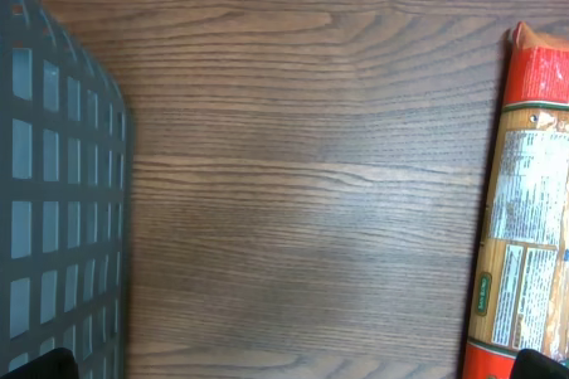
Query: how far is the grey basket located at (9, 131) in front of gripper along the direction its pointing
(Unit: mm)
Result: 123 mm.
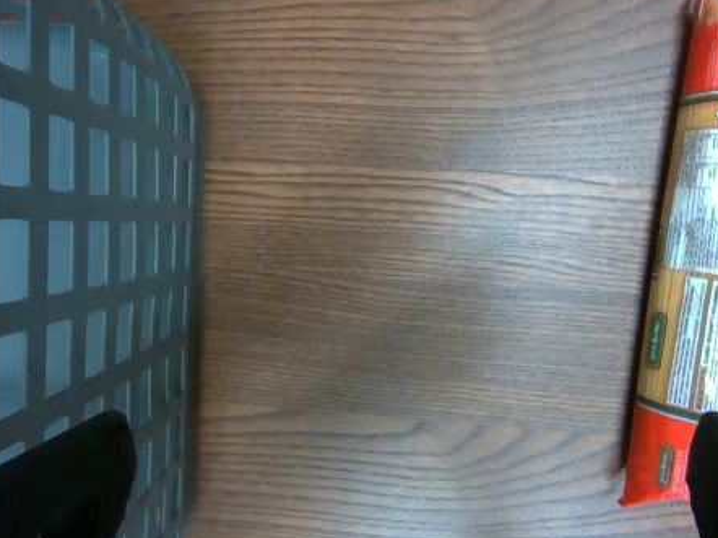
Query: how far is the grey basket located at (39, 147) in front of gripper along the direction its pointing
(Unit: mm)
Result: 117 mm.
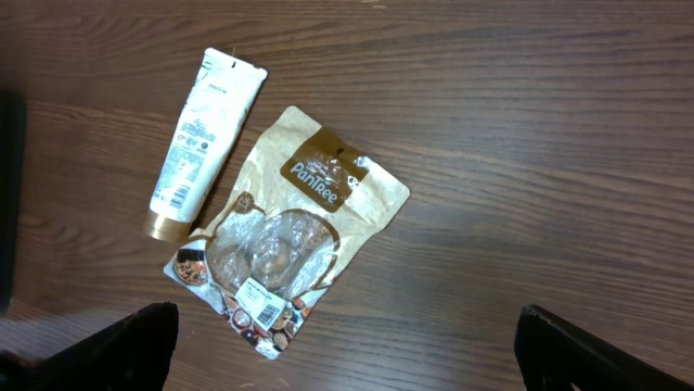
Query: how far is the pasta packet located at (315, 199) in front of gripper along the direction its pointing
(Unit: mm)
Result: 241 mm.
